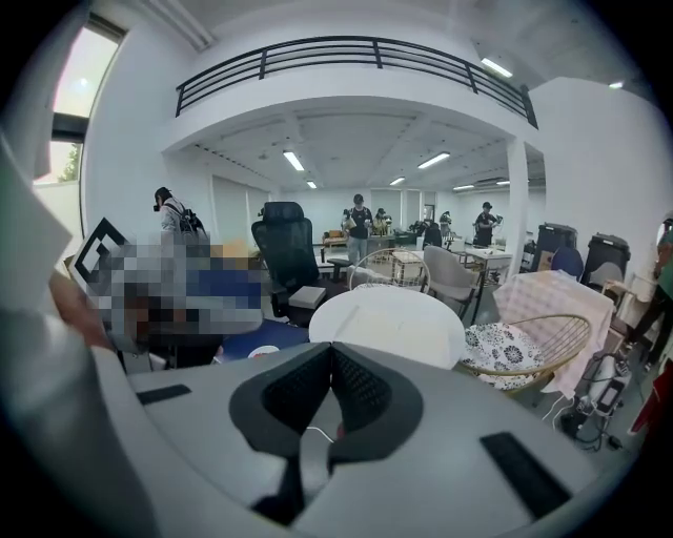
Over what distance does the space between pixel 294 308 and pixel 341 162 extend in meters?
4.334

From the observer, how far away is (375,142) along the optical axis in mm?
2813

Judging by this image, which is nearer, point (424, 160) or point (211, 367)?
point (211, 367)

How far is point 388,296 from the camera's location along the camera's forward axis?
641mm

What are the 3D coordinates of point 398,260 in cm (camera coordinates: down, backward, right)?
(-8.1, -188.2, 76.2)

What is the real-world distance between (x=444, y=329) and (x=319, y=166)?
4.968 m

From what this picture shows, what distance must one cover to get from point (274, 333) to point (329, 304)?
1.333 feet

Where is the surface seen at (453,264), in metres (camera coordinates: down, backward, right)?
(-0.015, -0.910, 0.776)

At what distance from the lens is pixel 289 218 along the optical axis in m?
1.256

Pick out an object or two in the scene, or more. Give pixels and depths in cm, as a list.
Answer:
- table (411, 322): 35.6 cm

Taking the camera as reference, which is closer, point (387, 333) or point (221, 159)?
point (387, 333)

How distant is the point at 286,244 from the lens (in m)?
1.230

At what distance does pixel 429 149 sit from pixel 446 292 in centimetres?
366.5

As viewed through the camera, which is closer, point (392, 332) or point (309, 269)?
point (392, 332)

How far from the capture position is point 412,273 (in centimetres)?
191.2

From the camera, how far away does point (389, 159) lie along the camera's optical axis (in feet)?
11.692

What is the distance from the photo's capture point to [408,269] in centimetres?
182.3

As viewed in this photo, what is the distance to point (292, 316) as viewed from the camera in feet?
3.039
